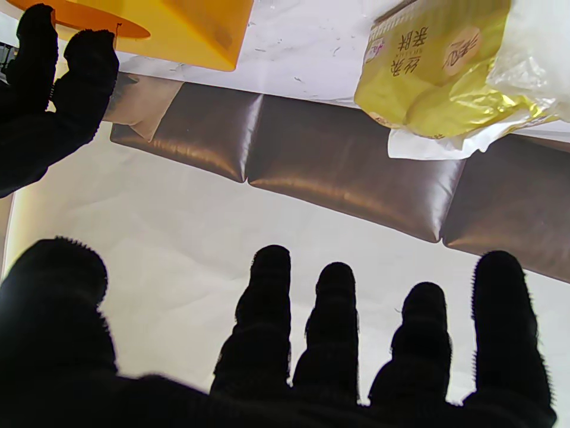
**Question:** Depth estimate for pixel (390, 161), please.
Options: 1.28 m | 1.96 m | 0.83 m | 0.54 m
**Answer:** 0.54 m

**Question:** Depth estimate for pixel (491, 138), please.
Options: 0.37 m | 0.19 m | 0.72 m | 0.10 m
**Answer:** 0.19 m

**Question:** Depth estimate for pixel (85, 217), please.
Options: 0.41 m | 1.76 m | 0.85 m
**Answer:** 0.85 m

**Question:** Depth estimate for pixel (134, 193), please.
Options: 0.79 m | 0.40 m
**Answer:** 0.79 m

**Question:** Depth estimate for pixel (380, 220), please.
Options: 1.16 m | 0.26 m | 0.55 m
**Answer:** 0.55 m

**Question:** Depth estimate for pixel (165, 282), please.
Options: 1.12 m | 0.74 m | 2.54 m | 1.68 m
**Answer:** 0.74 m

**Question:** what depth is pixel (452, 320) at
Options: 0.87 m | 0.50 m
**Answer:** 0.50 m

